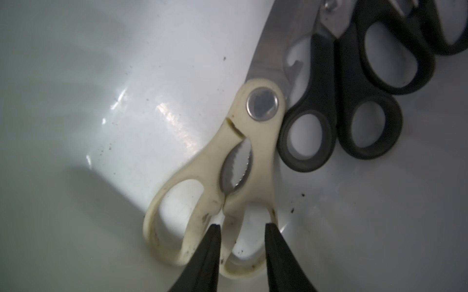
whats the distance to the large cream-handled scissors seen at [260, 106] from the gripper fingers
No need to be exact.
=> 7 centimetres
